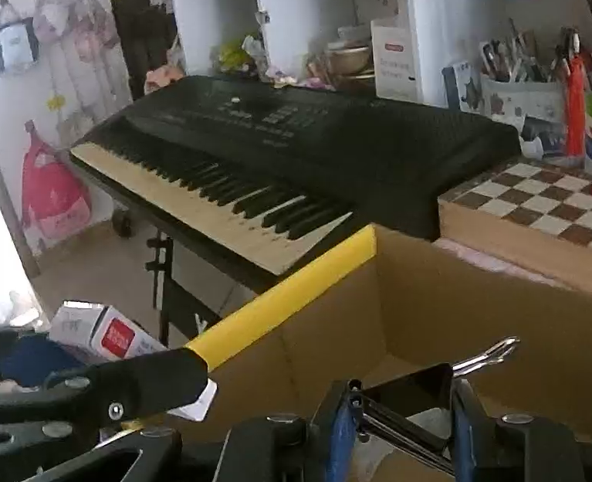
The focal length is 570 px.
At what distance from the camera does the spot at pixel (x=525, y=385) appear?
35.1cm.
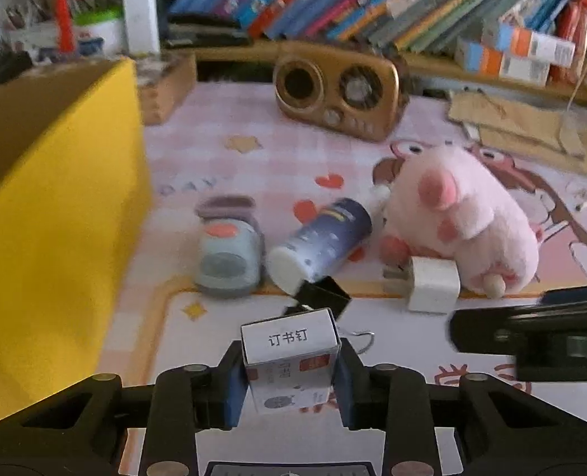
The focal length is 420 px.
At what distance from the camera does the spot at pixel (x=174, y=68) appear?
46.2cm.
